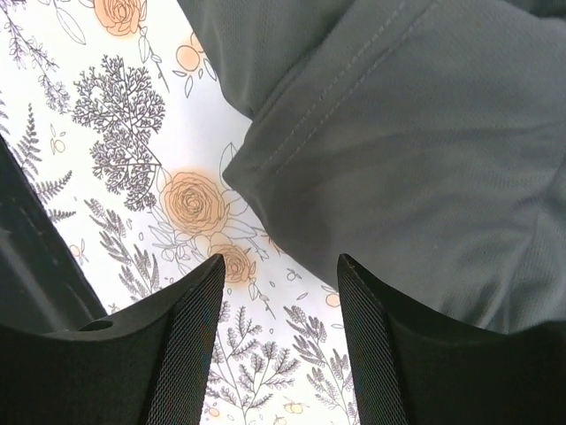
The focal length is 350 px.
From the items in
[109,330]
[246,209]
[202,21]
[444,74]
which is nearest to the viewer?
[109,330]

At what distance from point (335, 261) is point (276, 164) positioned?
0.208ft

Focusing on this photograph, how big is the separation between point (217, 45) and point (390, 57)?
7.4cm

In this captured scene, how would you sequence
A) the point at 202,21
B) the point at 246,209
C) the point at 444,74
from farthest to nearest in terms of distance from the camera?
the point at 246,209 → the point at 202,21 → the point at 444,74

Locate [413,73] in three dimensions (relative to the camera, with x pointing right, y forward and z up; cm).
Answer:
(4.5, 11.9, 4.9)

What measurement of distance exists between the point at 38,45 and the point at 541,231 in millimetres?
268

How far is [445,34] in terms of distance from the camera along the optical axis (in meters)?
0.111

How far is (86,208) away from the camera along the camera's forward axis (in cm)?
22.1

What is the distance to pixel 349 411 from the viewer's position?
23.5 cm

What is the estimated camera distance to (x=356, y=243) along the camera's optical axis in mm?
175

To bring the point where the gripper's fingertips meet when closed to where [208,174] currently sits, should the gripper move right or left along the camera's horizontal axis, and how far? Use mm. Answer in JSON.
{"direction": "left", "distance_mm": 40}

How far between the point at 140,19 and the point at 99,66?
0.116 feet

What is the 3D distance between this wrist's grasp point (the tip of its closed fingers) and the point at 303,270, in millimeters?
54

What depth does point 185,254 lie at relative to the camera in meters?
0.216

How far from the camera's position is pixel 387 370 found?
7.7 centimetres

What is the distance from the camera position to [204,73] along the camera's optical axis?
6.70 inches

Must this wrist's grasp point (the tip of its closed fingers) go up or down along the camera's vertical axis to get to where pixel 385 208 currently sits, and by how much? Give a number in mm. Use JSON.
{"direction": "up", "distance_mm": 23}

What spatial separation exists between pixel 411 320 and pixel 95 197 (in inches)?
8.02

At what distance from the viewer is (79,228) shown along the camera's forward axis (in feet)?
0.754

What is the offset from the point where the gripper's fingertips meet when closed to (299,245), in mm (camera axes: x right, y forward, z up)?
(10, 33, 4)

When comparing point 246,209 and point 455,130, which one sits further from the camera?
point 246,209

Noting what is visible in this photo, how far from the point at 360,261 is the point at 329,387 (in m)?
0.103

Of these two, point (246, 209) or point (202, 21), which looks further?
point (246, 209)

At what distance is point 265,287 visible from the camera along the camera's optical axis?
211 millimetres

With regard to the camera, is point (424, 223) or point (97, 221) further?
point (97, 221)

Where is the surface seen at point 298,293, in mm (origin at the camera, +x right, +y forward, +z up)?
(9, 207, -46)

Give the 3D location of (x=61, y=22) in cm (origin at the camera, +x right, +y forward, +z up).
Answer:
(-11.5, 17.8, 10.0)
